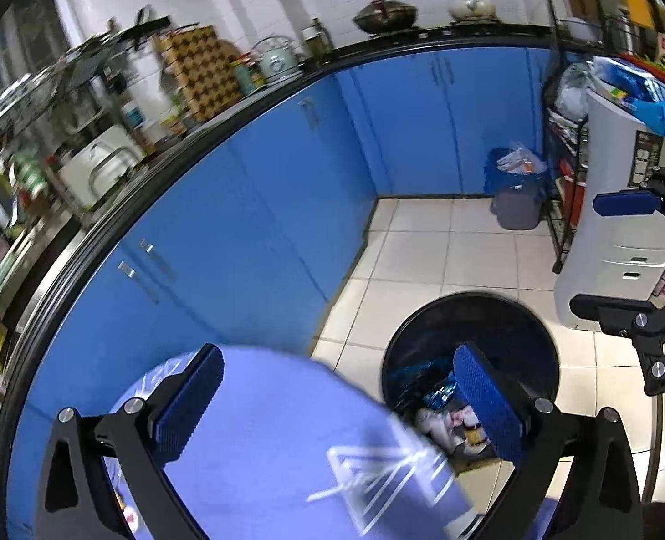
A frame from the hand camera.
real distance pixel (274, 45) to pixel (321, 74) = 0.481 meters
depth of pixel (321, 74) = 0.938 meters
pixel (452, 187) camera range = 1.261 meters
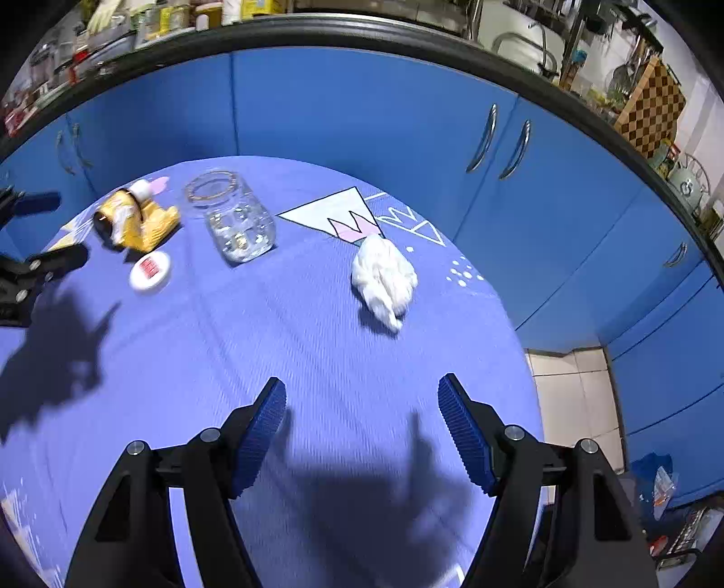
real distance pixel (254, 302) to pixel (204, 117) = 0.318 meters
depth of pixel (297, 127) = 0.311 meters
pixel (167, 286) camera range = 0.180 meters
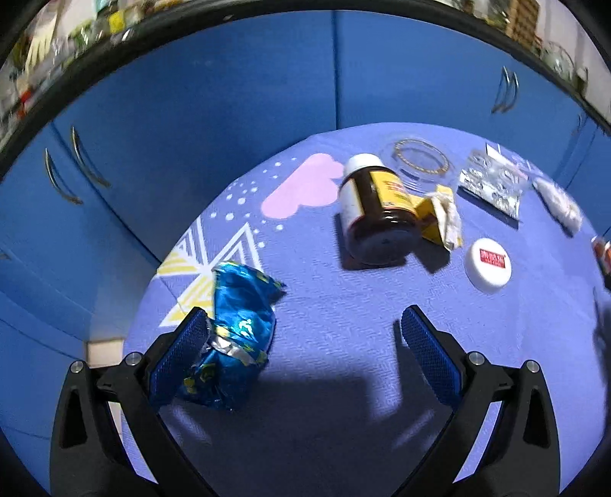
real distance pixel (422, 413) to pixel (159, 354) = 0.128 meters
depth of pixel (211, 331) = 0.100 meters
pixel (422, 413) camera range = 0.090 meters
